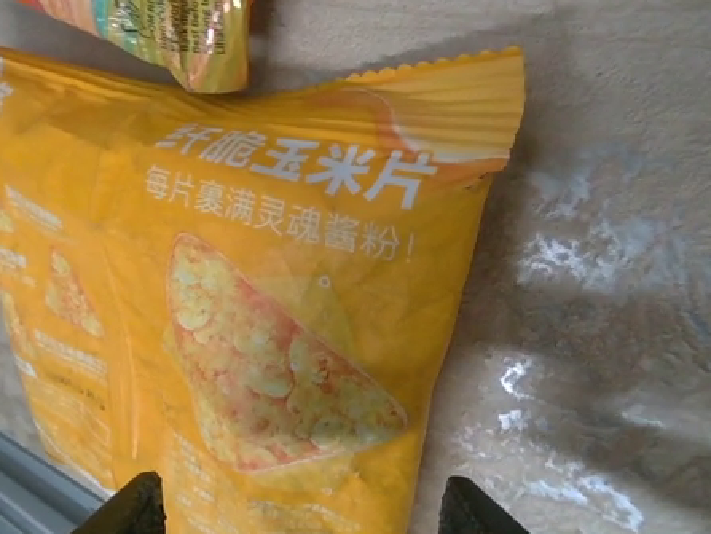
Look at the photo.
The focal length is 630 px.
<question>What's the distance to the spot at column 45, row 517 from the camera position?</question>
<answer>About 26.2 centimeters from the camera.</answer>
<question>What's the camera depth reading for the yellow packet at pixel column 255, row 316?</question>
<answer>It's 9.8 centimeters away.</answer>
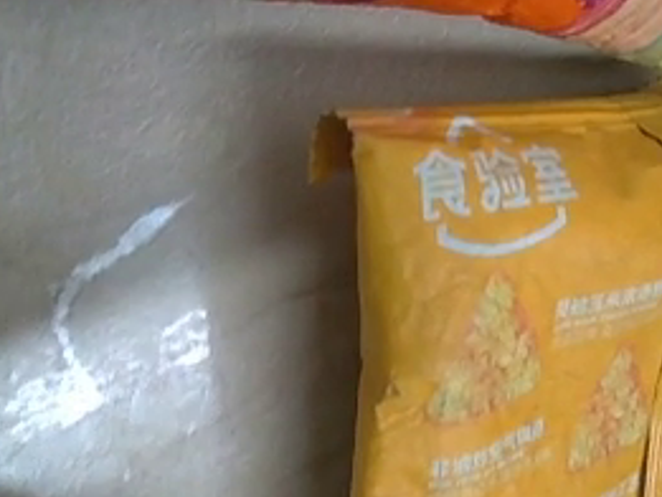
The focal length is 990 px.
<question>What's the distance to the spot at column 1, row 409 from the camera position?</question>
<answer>About 11.5 centimeters from the camera.</answer>
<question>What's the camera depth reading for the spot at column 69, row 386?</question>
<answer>It's 12.0 centimeters away.</answer>
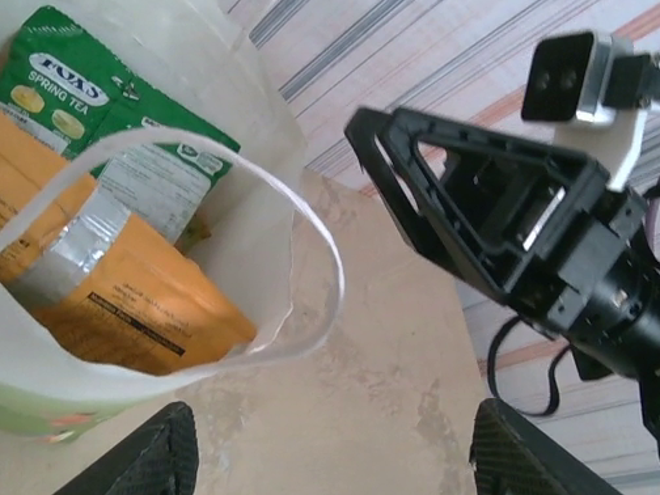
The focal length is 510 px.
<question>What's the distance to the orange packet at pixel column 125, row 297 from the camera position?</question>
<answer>About 19.2 centimeters from the camera.</answer>
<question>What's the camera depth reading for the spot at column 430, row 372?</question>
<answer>It's 79.0 centimeters away.</answer>
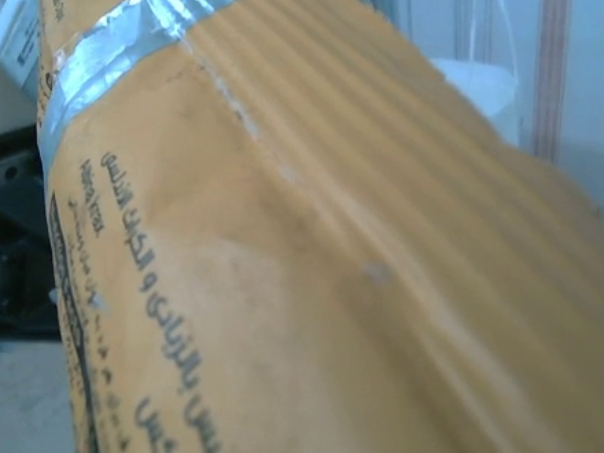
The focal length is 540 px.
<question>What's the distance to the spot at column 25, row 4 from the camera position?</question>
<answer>About 16.8 centimeters from the camera.</answer>
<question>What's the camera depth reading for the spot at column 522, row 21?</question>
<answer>It's 64.3 centimeters away.</answer>
